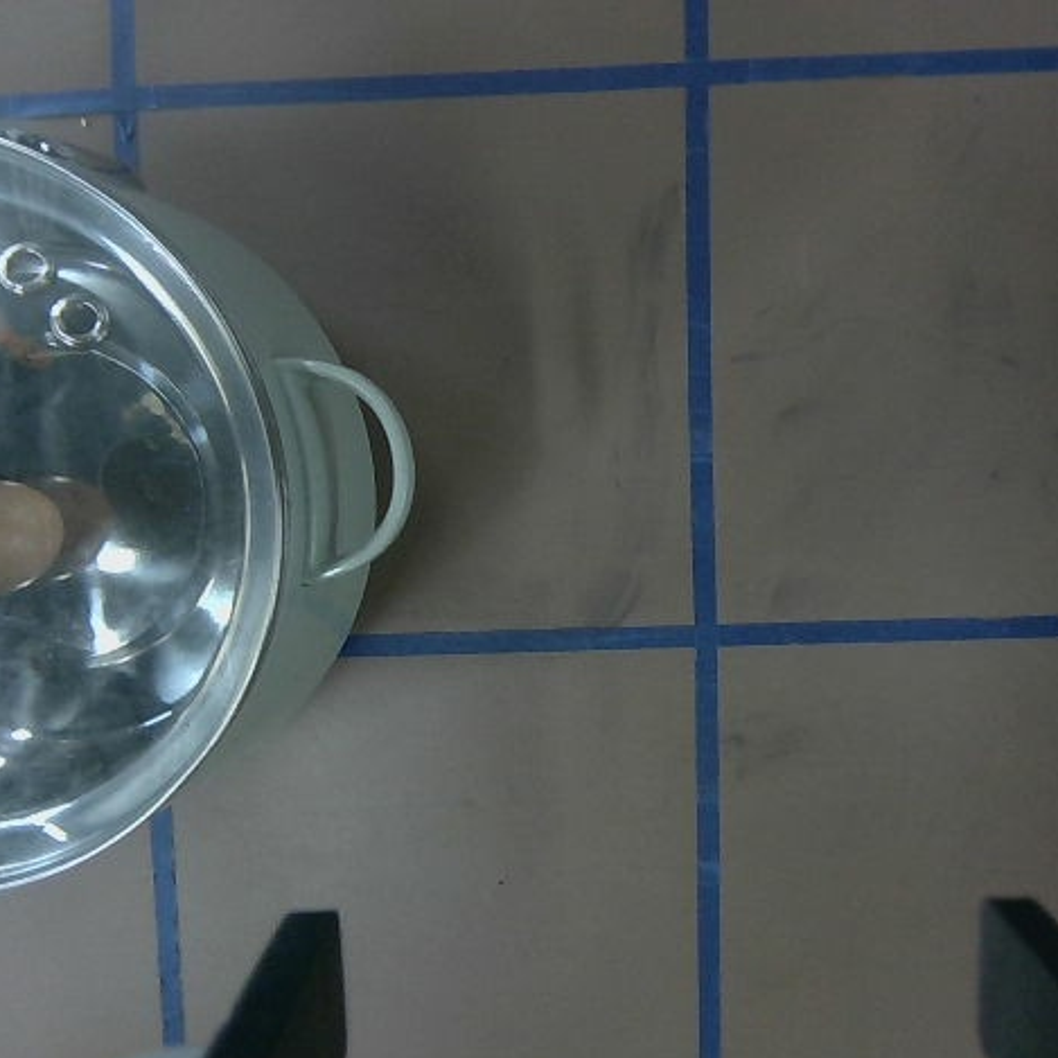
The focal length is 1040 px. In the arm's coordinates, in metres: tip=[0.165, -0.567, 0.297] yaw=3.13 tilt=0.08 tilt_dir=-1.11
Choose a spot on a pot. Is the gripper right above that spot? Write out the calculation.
Pot: at (113, 540)
Going straight down, the gripper lands at: (630, 662)
Error right in the image ≈ -0.201 m
Error up in the image ≈ 0.057 m
Image right, in the arm's axes = (cos(yaw), sin(yaw)) = (cos(3.13), sin(3.13)) = (-1.000, 0.012)
Image up, in the arm's axes = (-sin(yaw), cos(yaw)) = (-0.012, -1.000)
Move = error right × image right + error up × image up = -0.201 × (-1.000, 0.012) + 0.057 × (-0.012, -1.000) = (0.200, -0.059) m
Goal = tip + move = (0.165, -0.567) + (0.200, -0.059) = (0.365, -0.626) m
Distance to move = √(0.200² + (-0.059)²) = 0.209 m
Lined up (within 0.02 m)? 0.209 ≥ 0.02, so no
